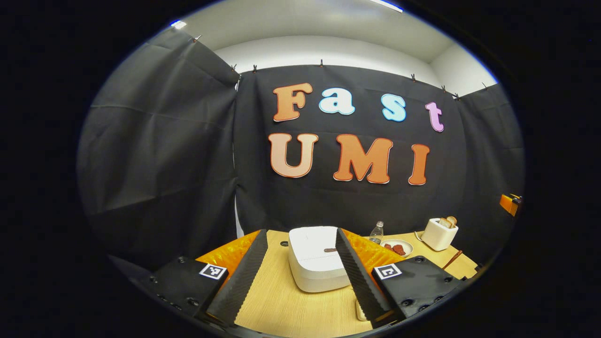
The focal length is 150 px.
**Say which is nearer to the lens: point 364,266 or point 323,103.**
point 364,266

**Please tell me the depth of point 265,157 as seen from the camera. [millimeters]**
1004 millimeters

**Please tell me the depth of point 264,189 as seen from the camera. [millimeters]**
1047 millimeters

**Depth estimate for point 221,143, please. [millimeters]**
888 millimeters

